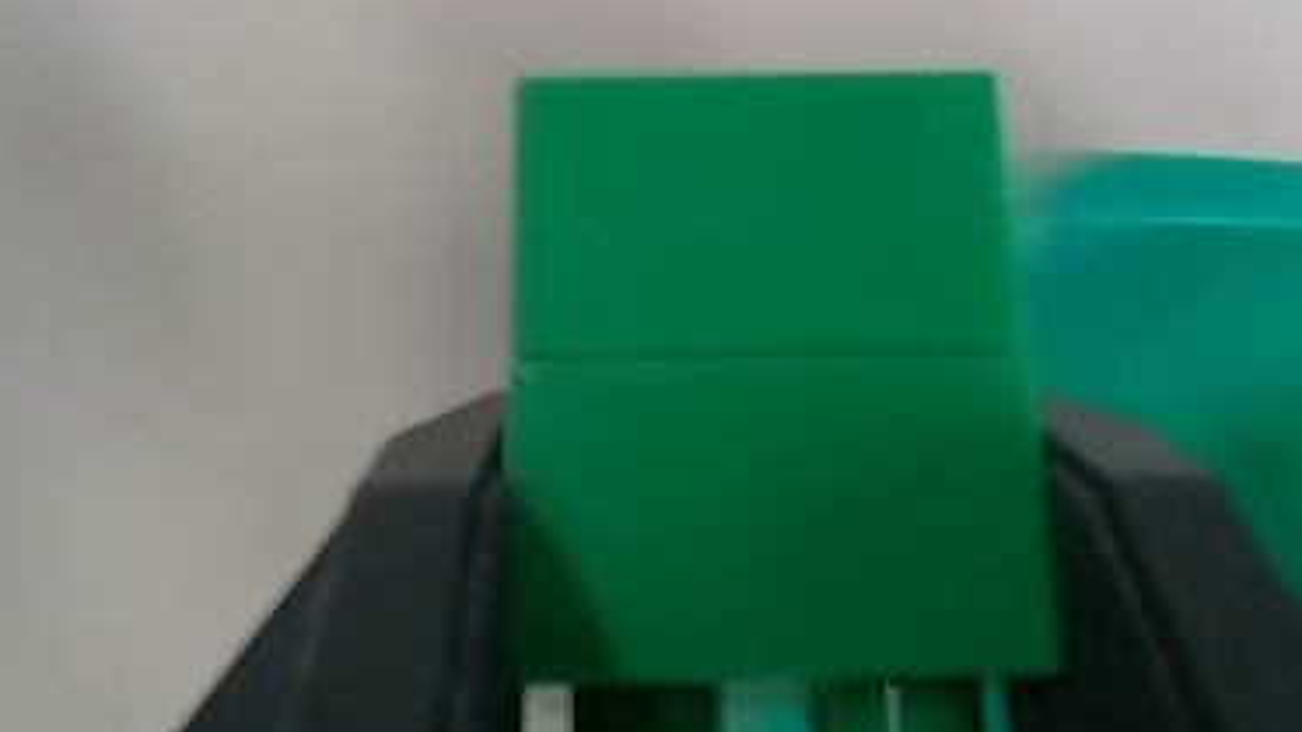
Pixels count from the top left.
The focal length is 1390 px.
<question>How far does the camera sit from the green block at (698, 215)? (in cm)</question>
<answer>The estimated depth of the green block at (698, 215) from the camera is 8.5 cm.</answer>
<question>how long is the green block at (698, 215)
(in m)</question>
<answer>Taking its longest dimension, the green block at (698, 215) measures about 0.030 m.</answer>
